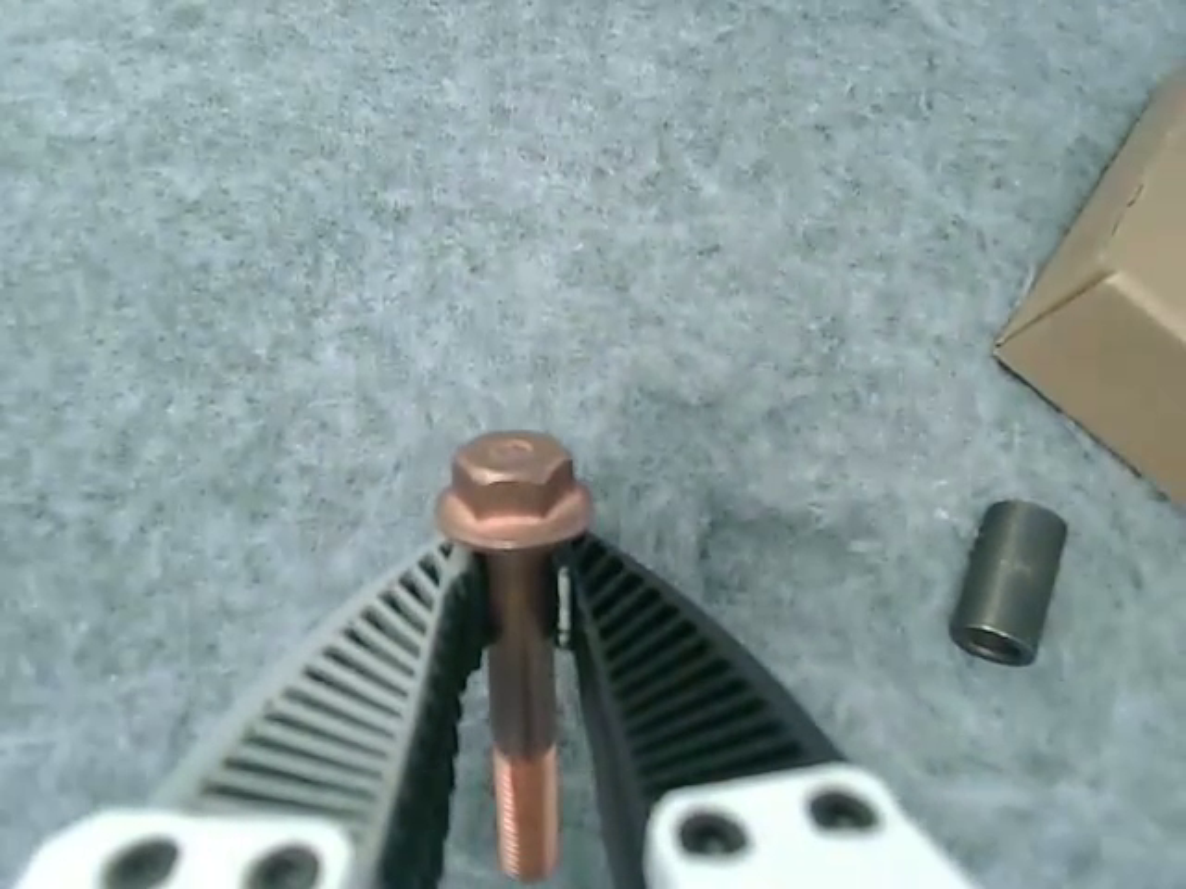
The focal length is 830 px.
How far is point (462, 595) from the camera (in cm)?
11.3
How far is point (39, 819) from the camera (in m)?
0.150
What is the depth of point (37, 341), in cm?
18.7
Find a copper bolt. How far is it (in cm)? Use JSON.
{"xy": [516, 613], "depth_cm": 12.0}
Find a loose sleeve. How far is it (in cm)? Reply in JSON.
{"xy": [1010, 584], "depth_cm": 18.8}
